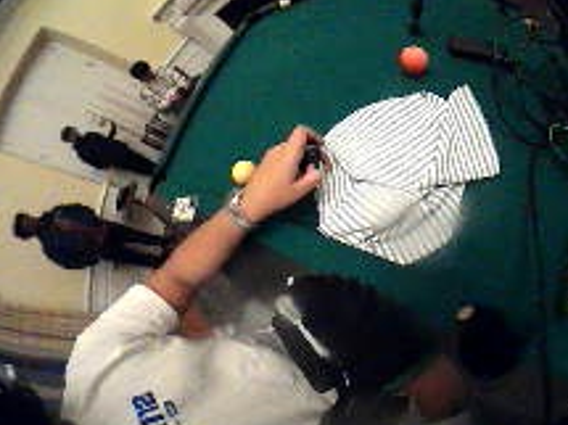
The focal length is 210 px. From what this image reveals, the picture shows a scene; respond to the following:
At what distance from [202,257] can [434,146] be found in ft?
1.425

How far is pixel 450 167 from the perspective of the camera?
23.3cm

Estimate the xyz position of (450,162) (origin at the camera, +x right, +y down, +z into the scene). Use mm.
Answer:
(232, -77, 234)

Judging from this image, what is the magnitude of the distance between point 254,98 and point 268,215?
1.463 ft

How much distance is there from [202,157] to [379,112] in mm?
580

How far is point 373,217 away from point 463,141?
17.8 centimetres

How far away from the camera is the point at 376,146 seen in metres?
0.308

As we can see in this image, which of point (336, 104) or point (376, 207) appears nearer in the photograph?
point (376, 207)

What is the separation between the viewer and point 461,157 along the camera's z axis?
0.225 metres

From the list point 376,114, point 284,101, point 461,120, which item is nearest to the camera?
point 461,120

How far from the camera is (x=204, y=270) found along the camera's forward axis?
14.71 inches

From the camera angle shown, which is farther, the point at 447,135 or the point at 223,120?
the point at 223,120

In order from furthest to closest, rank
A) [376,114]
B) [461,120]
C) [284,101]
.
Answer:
[284,101] > [376,114] > [461,120]

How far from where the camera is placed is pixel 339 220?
0.318 meters

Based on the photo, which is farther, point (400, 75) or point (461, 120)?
point (400, 75)

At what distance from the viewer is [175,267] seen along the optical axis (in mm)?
389

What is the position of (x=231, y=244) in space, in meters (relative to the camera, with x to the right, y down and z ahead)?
(-0.094, 0.056, 0.356)

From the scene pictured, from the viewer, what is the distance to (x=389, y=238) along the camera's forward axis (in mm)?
272

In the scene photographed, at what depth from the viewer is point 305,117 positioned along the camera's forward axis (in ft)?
1.439

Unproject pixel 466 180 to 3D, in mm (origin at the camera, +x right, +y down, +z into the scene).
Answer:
(248, -50, 219)

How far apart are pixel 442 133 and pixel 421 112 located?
5.5 centimetres

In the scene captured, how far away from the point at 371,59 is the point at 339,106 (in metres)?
0.151

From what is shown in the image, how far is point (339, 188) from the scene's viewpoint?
336 millimetres
